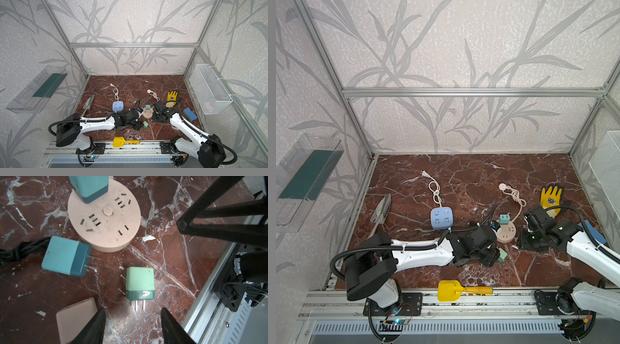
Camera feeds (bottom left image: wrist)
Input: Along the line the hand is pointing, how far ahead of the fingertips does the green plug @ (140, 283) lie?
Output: 0.044 meters
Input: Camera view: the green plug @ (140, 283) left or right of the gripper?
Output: right
